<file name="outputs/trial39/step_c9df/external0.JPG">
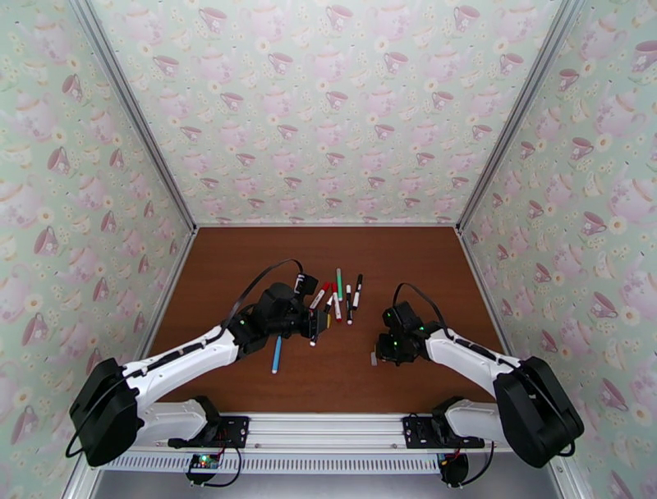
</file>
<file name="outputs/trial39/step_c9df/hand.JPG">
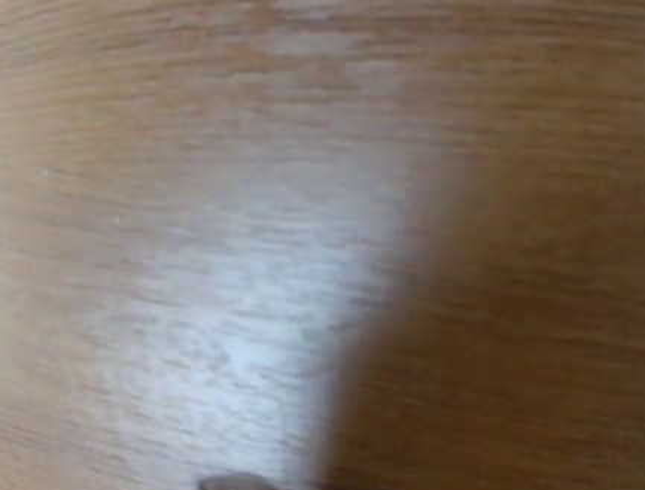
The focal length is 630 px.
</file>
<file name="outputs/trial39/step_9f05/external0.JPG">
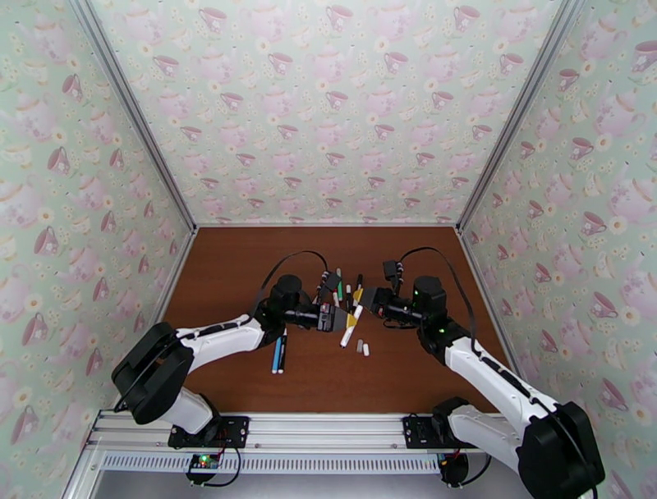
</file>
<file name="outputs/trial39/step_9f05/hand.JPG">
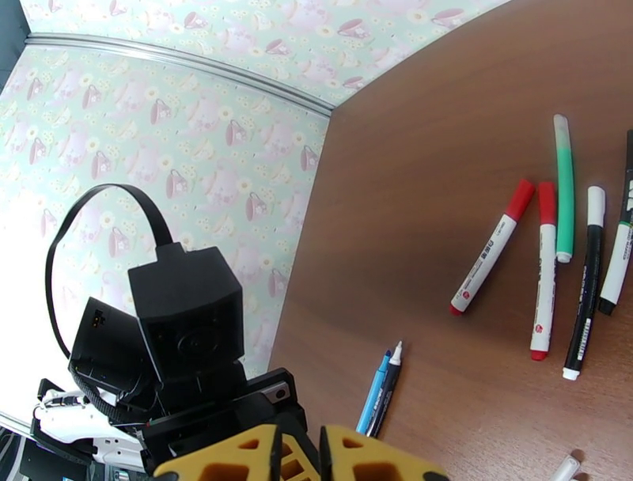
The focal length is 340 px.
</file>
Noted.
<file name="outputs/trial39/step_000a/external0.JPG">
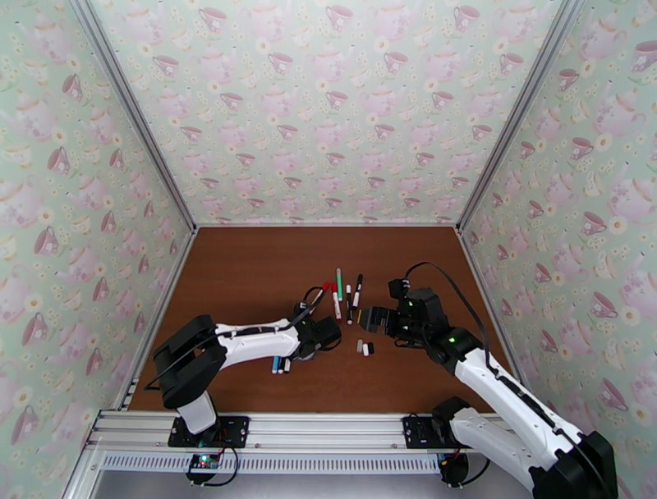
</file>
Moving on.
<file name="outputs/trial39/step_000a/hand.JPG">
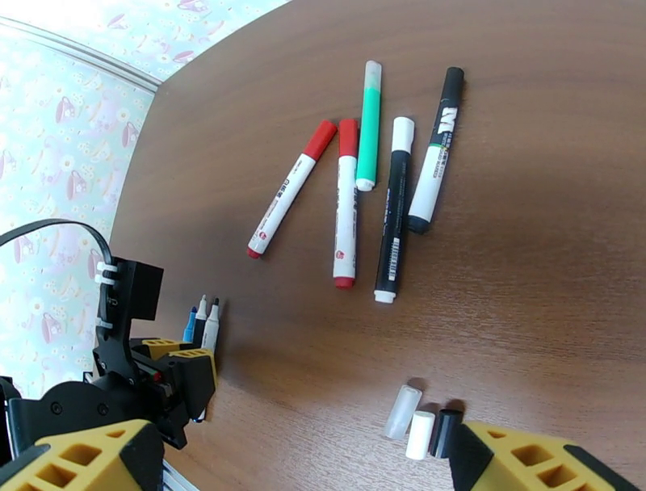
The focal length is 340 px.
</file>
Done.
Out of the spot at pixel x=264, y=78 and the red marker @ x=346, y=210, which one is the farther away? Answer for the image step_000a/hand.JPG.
the spot at pixel x=264, y=78
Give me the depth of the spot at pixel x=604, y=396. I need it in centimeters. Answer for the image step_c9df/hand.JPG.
around 7.4 cm
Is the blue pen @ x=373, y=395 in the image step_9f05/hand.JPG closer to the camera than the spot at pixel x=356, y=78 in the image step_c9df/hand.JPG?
no
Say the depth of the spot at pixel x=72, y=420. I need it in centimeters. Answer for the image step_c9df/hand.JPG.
around 11.1 cm
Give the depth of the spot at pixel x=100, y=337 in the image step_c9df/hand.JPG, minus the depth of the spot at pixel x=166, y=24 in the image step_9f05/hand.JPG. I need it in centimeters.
-42.6 cm
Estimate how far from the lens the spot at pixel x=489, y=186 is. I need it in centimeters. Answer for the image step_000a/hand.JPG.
around 20.7 cm
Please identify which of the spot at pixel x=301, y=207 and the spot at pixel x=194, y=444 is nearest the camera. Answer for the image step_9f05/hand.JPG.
the spot at pixel x=194, y=444
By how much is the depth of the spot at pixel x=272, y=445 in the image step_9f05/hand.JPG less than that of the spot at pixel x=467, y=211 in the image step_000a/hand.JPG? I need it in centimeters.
13.9 cm
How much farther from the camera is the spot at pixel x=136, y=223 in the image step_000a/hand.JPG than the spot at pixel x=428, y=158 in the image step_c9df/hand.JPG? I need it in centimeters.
46.4 cm
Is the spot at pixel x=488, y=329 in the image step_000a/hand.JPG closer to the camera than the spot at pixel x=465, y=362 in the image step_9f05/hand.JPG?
yes
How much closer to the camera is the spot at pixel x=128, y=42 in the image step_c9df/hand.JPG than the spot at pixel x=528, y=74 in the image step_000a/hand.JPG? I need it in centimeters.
10.9 cm
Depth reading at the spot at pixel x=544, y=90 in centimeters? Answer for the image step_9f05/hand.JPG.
around 22.9 cm
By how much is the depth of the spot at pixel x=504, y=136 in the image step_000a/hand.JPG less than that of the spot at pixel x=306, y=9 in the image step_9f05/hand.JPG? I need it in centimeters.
26.1 cm
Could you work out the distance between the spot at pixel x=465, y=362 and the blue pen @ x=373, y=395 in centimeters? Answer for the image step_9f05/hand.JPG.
around 12.8 cm
